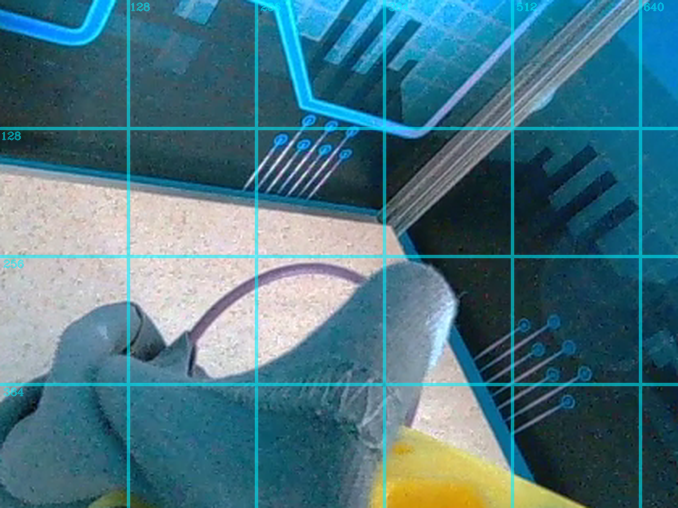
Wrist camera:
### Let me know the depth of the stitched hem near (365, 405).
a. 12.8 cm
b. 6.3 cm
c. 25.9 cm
b. 6.3 cm

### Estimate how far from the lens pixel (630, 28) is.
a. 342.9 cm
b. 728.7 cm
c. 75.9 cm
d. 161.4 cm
c. 75.9 cm

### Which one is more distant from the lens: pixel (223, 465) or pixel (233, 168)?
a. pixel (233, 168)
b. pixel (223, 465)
a. pixel (233, 168)

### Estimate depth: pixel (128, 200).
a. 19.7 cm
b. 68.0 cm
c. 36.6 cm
b. 68.0 cm

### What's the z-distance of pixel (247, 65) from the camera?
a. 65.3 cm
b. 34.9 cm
a. 65.3 cm

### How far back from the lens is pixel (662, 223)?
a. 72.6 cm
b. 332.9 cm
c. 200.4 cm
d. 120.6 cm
a. 72.6 cm

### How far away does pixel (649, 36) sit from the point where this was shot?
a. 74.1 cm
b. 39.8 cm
a. 74.1 cm

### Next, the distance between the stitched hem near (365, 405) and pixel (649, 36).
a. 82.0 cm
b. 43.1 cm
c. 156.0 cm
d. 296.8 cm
a. 82.0 cm

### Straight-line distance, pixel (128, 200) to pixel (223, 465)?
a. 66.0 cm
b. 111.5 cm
a. 66.0 cm

